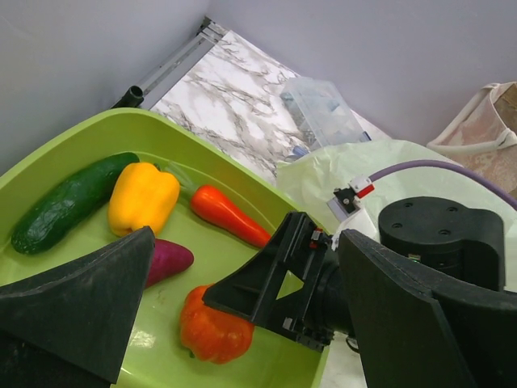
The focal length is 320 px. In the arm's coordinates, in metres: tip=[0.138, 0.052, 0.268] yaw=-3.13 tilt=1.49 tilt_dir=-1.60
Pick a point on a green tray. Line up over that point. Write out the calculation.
Green tray: pixel (157, 363)
Going straight down, the gripper lands at: (152, 338)
Offset right in the image: about 0.009 m
Offset up in the image: about -0.024 m
Image right, in the arm's axes = (cos(yaw), sin(yaw)) = (cos(-3.13), sin(-3.13)) = (-1.000, -0.012)
Image up, in the arm's axes = (-sin(yaw), cos(yaw)) = (0.012, -1.000)
Move = offset right * image right + offset up * image up = 0.009 * (-1.000, -0.012) + (-0.024) * (0.012, -1.000) = (-0.009, 0.024) m
Goal = tip + move = (0.138, 0.052) + (-0.009, 0.024) = (0.129, 0.076) m
Length of the move = sqrt((-0.009)^2 + 0.024^2) = 0.026 m
Lined up before the move (within 0.02 m)? 0.026 >= 0.02, so no
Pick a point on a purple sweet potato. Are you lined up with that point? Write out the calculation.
Purple sweet potato: pixel (173, 258)
Going straight down, the gripper lands at: (152, 338)
Offset right in the image: about 0.002 m
Offset up in the image: about 0.078 m
Image right, in the arm's axes = (cos(yaw), sin(yaw)) = (cos(-3.13), sin(-3.13)) = (-1.000, -0.012)
Image up, in the arm's axes = (-sin(yaw), cos(yaw)) = (0.012, -1.000)
Move = offset right * image right + offset up * image up = 0.002 * (-1.000, -0.012) + 0.078 * (0.012, -1.000) = (-0.001, -0.078) m
Goal = tip + move = (0.138, 0.052) + (-0.001, -0.078) = (0.137, -0.026) m
Length of the move = sqrt((-0.001)^2 + (-0.078)^2) = 0.078 m
Lined up (within 0.02 m)? 0.078 >= 0.02, so no
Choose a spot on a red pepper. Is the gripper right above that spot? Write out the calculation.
Red pepper: pixel (211, 204)
Going straight down, the gripper lands at: (152, 338)
Offset right in the image: about 0.040 m
Offset up in the image: about 0.163 m
Image right, in the arm's axes = (cos(yaw), sin(yaw)) = (cos(-3.13), sin(-3.13)) = (-1.000, -0.012)
Image up, in the arm's axes = (-sin(yaw), cos(yaw)) = (0.012, -1.000)
Move = offset right * image right + offset up * image up = 0.040 * (-1.000, -0.012) + 0.163 * (0.012, -1.000) = (-0.038, -0.163) m
Goal = tip + move = (0.138, 0.052) + (-0.038, -0.163) = (0.100, -0.111) m
Length of the move = sqrt((-0.038)^2 + (-0.163)^2) = 0.167 m
Lined up (within 0.02 m)? 0.167 >= 0.02, so no
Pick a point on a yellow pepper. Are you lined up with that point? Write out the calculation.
Yellow pepper: pixel (146, 193)
Going straight down, the gripper lands at: (152, 338)
Offset right in the image: about -0.042 m
Offset up in the image: about 0.133 m
Image right, in the arm's axes = (cos(yaw), sin(yaw)) = (cos(-3.13), sin(-3.13)) = (-1.000, -0.012)
Image up, in the arm's axes = (-sin(yaw), cos(yaw)) = (0.012, -1.000)
Move = offset right * image right + offset up * image up = -0.042 * (-1.000, -0.012) + 0.133 * (0.012, -1.000) = (0.044, -0.132) m
Goal = tip + move = (0.138, 0.052) + (0.044, -0.132) = (0.182, -0.080) m
Length of the move = sqrt(0.044^2 + (-0.132)^2) = 0.139 m
Lined up (within 0.02 m)? 0.139 >= 0.02, so no
